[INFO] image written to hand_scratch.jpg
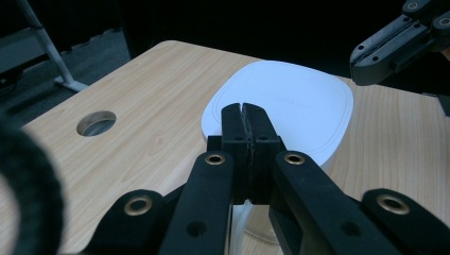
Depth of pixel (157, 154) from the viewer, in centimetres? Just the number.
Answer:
25.4
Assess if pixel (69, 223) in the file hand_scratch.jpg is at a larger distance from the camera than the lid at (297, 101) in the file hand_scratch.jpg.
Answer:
Yes
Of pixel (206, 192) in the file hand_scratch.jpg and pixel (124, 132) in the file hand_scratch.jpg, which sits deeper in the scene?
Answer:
pixel (124, 132) in the file hand_scratch.jpg
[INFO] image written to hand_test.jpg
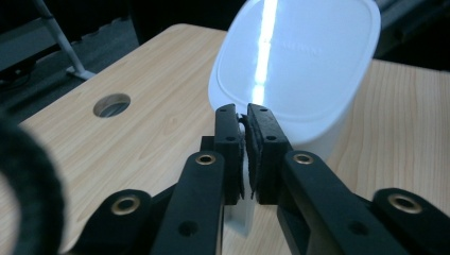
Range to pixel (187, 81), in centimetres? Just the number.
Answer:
33.0
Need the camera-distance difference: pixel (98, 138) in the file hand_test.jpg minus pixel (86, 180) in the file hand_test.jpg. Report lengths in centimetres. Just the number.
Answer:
3.8
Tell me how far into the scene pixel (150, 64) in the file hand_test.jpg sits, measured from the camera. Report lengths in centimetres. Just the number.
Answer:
37.0
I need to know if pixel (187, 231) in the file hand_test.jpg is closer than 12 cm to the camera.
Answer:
Yes
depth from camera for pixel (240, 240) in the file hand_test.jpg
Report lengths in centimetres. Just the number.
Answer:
17.6
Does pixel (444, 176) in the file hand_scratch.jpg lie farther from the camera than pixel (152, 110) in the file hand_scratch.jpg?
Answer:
No
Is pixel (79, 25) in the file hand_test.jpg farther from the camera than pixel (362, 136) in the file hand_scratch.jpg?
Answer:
Yes
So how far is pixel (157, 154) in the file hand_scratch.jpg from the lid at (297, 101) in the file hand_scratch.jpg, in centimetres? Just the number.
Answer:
17.9
